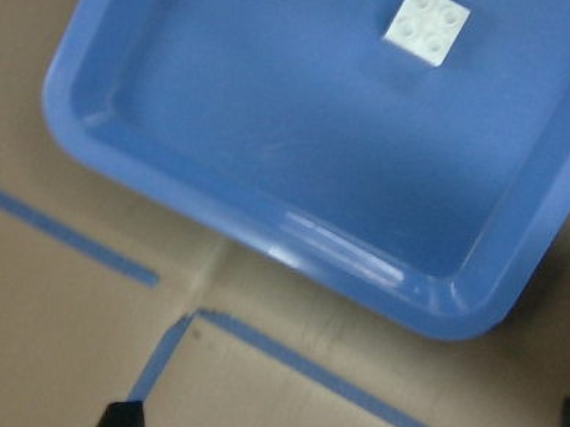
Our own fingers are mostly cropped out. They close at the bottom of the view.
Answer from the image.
**Question:** Test item: indicate whether the tray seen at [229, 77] is located left or right of the gripper.
**Answer:** left

**Question:** If the gripper were to line up with the white block, would it shift left or right?
**Answer:** right

**Question:** Up or down in the image to point at the white block?
**Answer:** up

**Question:** How far must the jaws travel forward to reach the level of the tray (centimeters)? A rough figure will do. Just the number.
**Answer:** 24

